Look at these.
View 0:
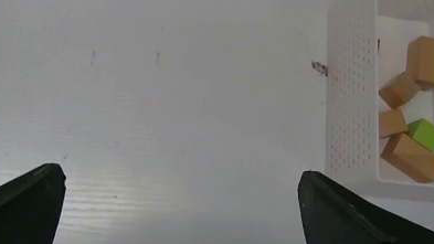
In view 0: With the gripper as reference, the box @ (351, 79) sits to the right.
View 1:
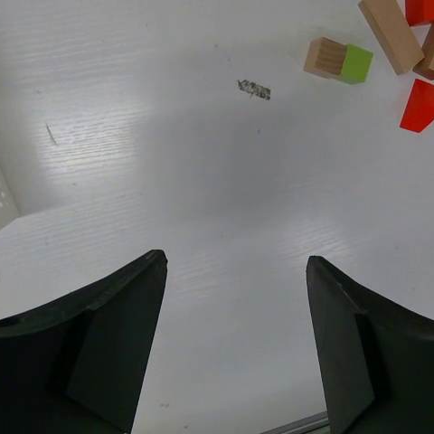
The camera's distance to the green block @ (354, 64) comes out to 30.2 cm.
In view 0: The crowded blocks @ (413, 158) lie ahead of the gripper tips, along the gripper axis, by 16.3 cm.
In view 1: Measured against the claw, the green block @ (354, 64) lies right.
